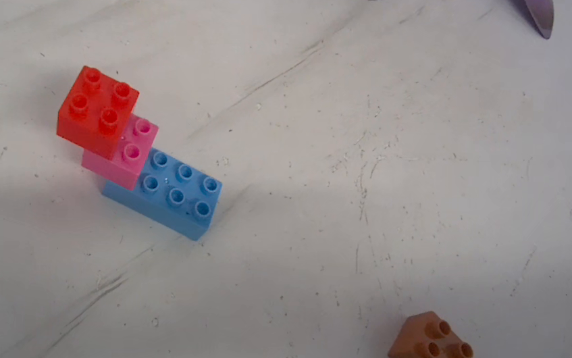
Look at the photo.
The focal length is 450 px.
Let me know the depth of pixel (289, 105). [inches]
13.9 in.
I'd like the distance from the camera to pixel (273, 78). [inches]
14.0 in.
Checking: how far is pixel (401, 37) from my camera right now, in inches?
17.8 in.
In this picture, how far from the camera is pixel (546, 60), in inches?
21.4 in.
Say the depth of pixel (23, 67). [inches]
10.0 in.
